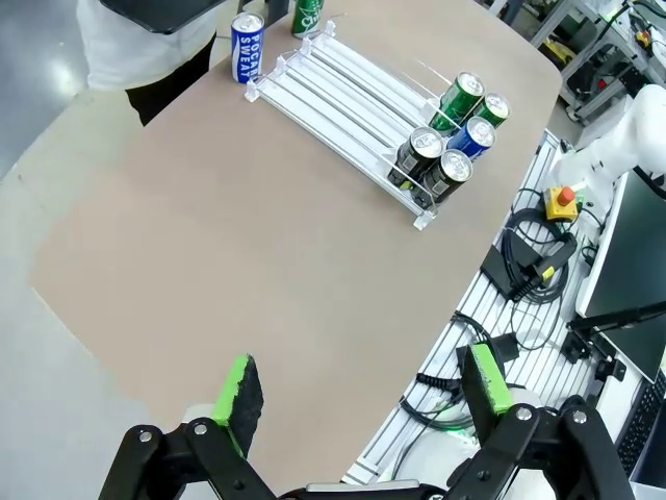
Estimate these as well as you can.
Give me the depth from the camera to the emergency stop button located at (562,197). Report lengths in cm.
77.3 centimetres or so.

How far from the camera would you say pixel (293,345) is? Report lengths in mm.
Pixel (293,345) sits about 528 millimetres away.

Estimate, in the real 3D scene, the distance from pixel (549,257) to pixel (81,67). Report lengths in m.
That's roughly 2.199 metres.

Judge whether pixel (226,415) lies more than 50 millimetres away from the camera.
yes

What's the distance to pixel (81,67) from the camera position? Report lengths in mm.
Pixel (81,67) sits about 1499 millimetres away.

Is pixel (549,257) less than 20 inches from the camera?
no

